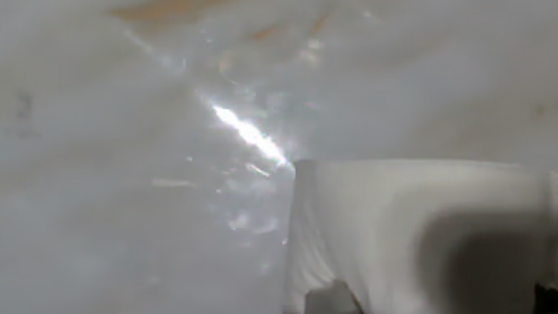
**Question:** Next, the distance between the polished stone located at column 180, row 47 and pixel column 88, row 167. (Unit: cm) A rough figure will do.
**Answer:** 6 centimetres

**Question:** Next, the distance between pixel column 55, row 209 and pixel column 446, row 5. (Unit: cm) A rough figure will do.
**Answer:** 19 centimetres

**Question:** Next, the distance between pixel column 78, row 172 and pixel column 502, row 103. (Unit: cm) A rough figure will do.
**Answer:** 18 centimetres

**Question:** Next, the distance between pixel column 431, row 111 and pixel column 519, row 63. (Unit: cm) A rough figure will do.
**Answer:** 4 centimetres

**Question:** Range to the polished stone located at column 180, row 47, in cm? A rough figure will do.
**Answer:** 32 centimetres

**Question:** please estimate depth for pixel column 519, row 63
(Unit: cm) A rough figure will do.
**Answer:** 31 centimetres

